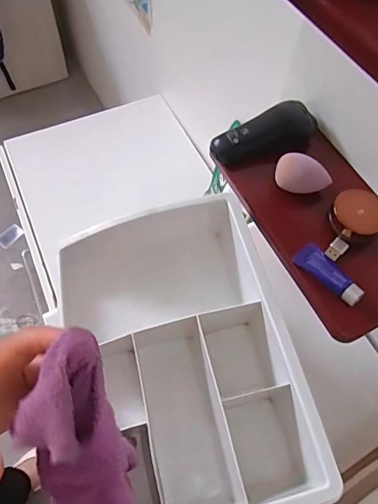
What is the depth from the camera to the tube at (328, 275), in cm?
40.0
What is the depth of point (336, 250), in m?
0.415
